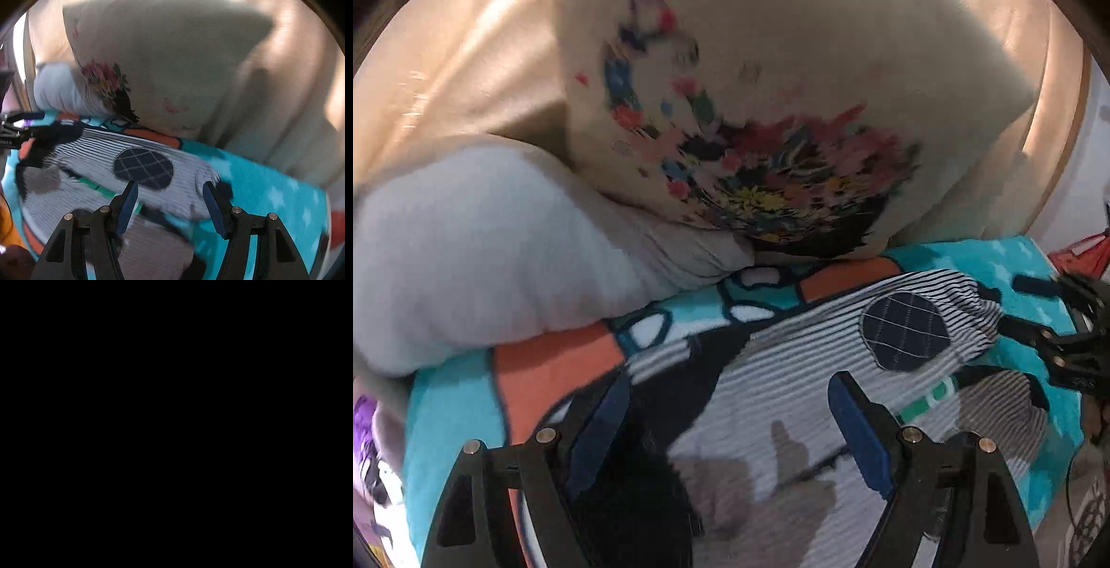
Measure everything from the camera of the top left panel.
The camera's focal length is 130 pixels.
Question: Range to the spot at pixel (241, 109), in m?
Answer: 0.22 meters

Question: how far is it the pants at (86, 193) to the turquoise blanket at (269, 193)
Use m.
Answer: 0.34 meters

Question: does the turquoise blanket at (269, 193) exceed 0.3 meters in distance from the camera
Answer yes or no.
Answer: No

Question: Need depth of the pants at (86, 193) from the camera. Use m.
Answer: 0.17 meters

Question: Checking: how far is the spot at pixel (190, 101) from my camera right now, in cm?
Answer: 19 centimeters

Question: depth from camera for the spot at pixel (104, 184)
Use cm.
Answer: 19 centimeters

